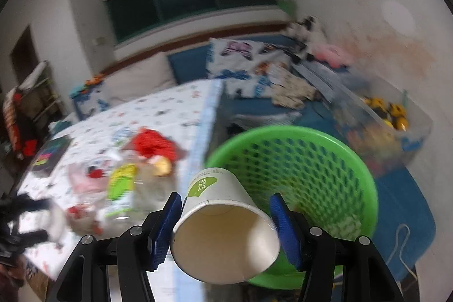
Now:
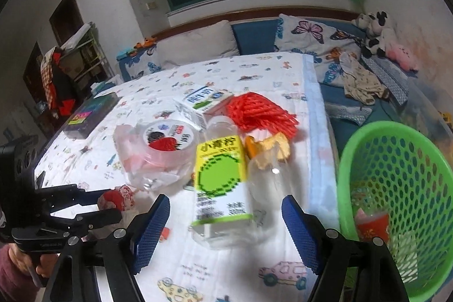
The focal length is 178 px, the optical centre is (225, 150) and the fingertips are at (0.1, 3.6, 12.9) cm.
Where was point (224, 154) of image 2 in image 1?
[123, 176]
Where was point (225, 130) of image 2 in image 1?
[129, 160]
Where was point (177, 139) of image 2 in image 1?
[104, 170]
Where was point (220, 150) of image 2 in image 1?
[121, 174]
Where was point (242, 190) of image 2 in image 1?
[130, 196]
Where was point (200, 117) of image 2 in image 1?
[119, 152]
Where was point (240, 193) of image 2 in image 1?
[127, 198]
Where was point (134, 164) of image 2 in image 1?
[80, 189]
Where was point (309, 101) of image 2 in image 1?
[202, 125]
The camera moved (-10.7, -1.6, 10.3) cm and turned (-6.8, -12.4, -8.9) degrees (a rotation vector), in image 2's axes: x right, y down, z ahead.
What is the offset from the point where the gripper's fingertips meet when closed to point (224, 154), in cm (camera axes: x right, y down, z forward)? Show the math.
Same point in image 1: (123, 176)
Lens distortion: too large to triangulate
Depth by eye ≈ 18.2 cm
Right of the camera = (x - centre x) × depth / focal length = (224 - 225) × 18.2 / 178 = -0.1 cm
Down from the camera = (y - centre y) × depth / focal length = (154 - 150) × 18.2 / 178 = 0.4 cm
Offset = (right, down, depth) - fingertips = (-0.1, 0.4, 18.2) - (0.1, 3.6, 12.9) = (-0.2, -3.2, 5.3) cm
Would closing now pinch that exact spot? no
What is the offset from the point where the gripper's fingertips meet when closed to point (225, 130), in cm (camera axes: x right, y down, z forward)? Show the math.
Same point in image 1: (129, 160)
Lens distortion: too large to triangulate
Depth by eye ≈ 22.9 cm
Right of the camera = (x - centre x) × depth / focal length = (225 - 225) × 22.9 / 178 = 0.0 cm
Down from the camera = (y - centre y) × depth / focal length = (130 - 150) × 22.9 / 178 = -2.6 cm
Offset = (right, down, depth) - fingertips = (0.0, -2.6, 22.9) - (0.1, 3.6, 12.9) = (-0.1, -6.2, 10.0) cm
Would closing now pinch that exact spot? no
